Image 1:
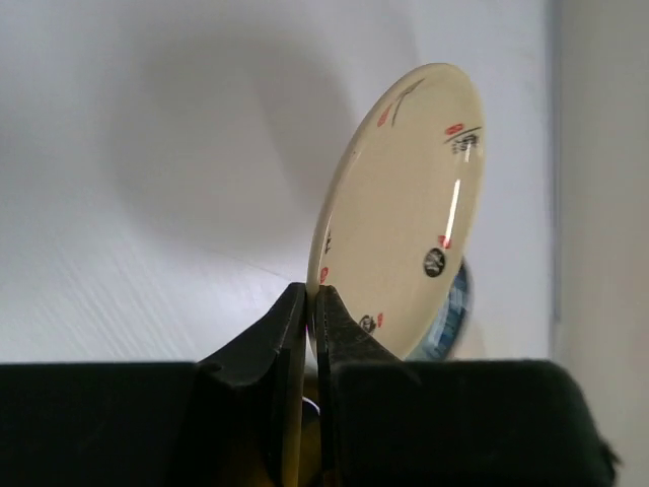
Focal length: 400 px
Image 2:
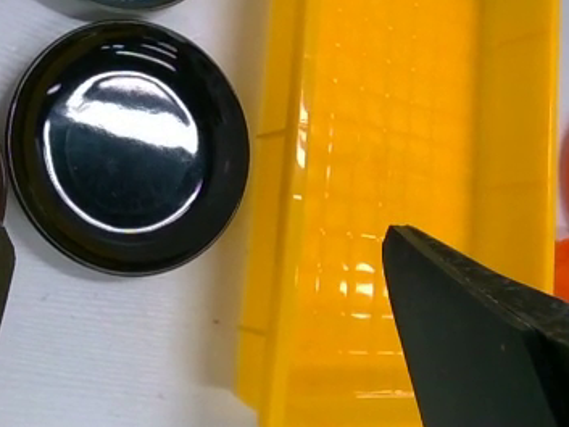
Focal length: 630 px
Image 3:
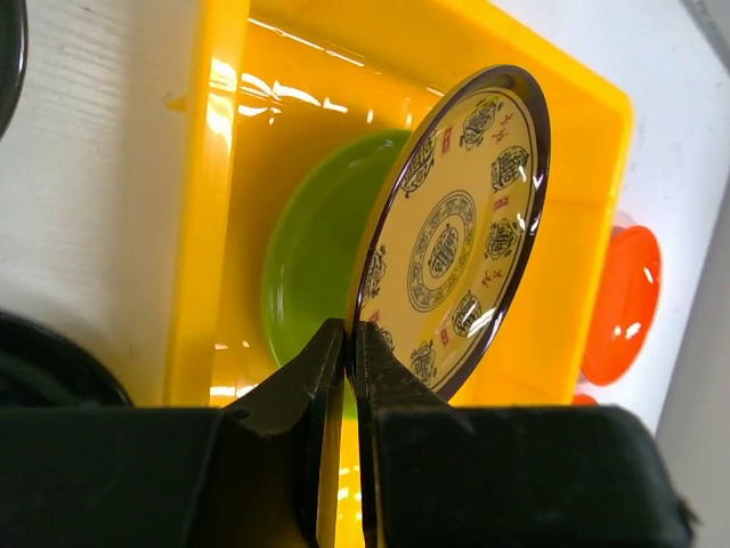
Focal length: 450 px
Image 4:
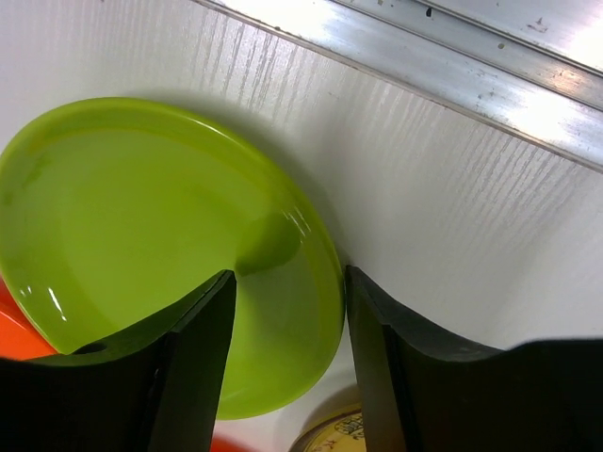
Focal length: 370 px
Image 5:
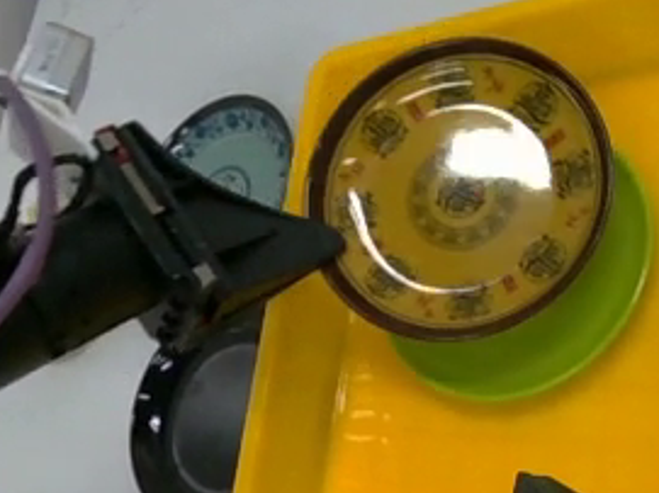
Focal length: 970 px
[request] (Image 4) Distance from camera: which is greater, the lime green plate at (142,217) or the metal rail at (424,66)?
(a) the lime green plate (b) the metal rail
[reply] (a) the lime green plate
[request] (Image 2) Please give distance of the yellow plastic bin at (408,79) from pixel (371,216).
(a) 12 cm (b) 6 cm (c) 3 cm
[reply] (a) 12 cm
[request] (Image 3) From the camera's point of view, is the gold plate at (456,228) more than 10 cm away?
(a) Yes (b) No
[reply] (a) Yes
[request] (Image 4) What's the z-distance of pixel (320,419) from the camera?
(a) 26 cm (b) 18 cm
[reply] (b) 18 cm
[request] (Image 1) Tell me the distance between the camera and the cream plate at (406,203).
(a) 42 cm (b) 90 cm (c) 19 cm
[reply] (c) 19 cm
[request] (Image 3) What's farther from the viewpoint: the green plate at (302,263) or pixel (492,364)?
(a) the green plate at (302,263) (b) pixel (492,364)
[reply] (b) pixel (492,364)
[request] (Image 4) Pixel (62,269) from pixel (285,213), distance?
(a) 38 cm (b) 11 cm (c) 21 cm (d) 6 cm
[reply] (b) 11 cm
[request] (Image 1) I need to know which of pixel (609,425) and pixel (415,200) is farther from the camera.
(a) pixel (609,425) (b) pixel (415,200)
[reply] (a) pixel (609,425)
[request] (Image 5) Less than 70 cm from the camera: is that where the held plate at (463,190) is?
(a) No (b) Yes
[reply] (b) Yes
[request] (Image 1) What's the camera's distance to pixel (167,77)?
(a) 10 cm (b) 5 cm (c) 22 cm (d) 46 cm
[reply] (c) 22 cm
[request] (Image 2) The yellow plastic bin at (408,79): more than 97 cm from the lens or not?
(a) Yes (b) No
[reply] (b) No
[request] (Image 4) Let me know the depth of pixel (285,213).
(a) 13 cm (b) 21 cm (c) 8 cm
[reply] (a) 13 cm
